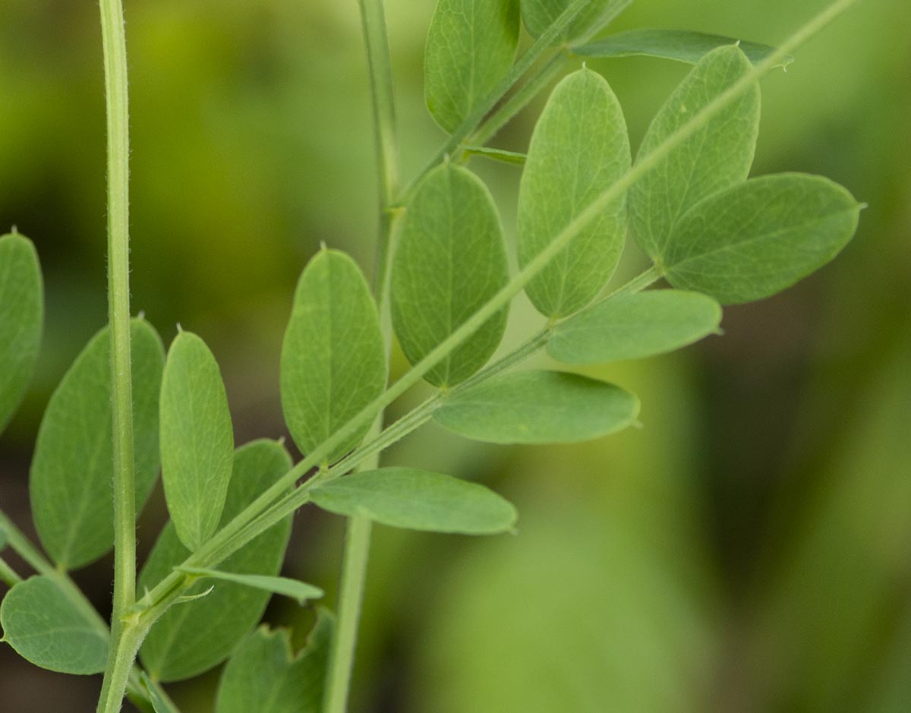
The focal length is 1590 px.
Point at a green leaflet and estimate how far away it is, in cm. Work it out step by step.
Location: (89, 449)
Edges: (56, 562), (133, 319)
Size in the image = sqrt((133 - 56)^2 + (562 - 319)^2) = 255 px
Actual size ≈ 2.5 cm
Depth = focal length * actual size / size in the image = 1590 * 2.5 / 255 = 15.6 cm
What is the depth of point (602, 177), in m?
0.133
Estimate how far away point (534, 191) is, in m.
0.132
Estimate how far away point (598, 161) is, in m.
0.133
